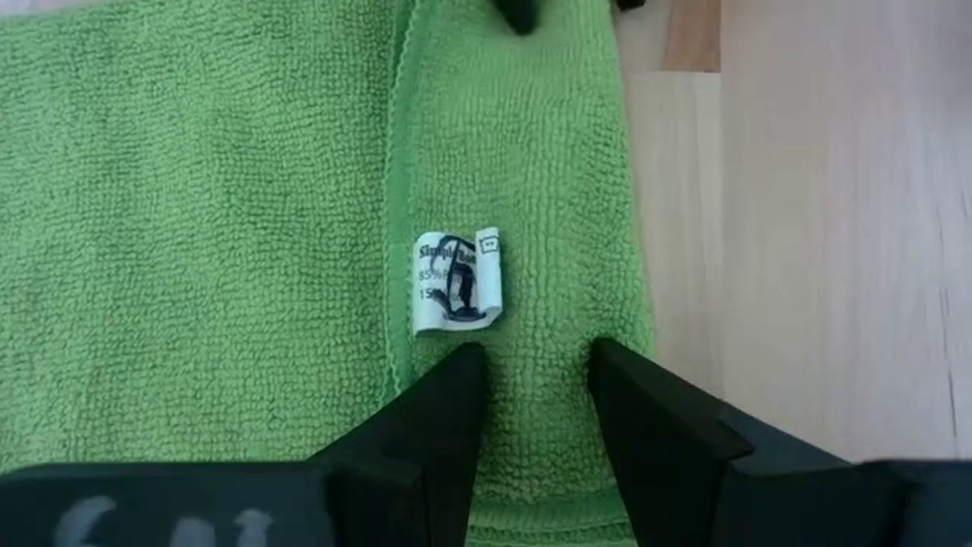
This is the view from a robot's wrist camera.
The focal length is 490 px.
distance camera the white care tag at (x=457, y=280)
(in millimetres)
102 millimetres, roughly.

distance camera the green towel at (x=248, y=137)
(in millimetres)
119 millimetres, roughly.

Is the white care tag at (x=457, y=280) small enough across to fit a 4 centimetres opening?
yep

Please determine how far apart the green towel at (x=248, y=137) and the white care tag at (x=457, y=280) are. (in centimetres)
I get 6.4 centimetres.

